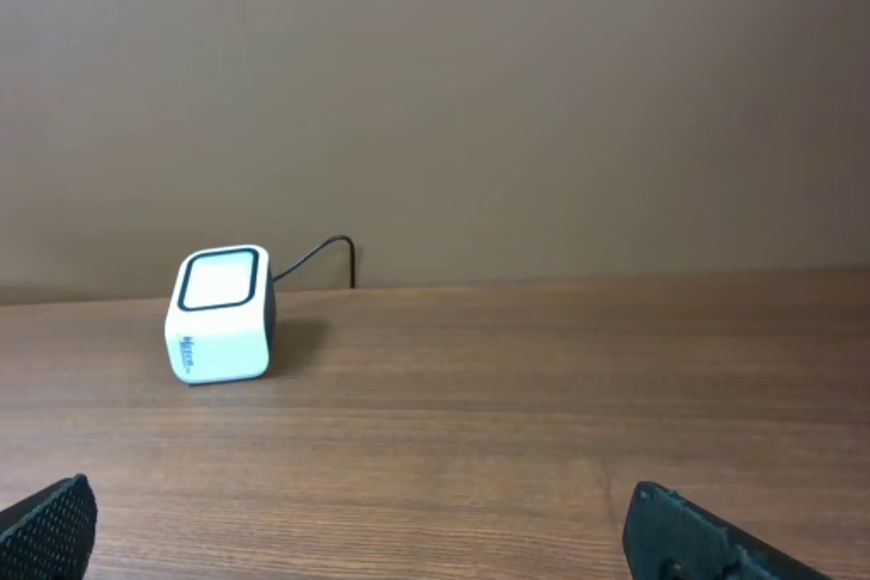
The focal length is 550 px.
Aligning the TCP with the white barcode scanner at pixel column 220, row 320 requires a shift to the left.
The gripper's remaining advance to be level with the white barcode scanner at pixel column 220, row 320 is 36 cm.
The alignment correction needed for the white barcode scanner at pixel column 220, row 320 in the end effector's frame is 12 cm to the left and 14 cm down.
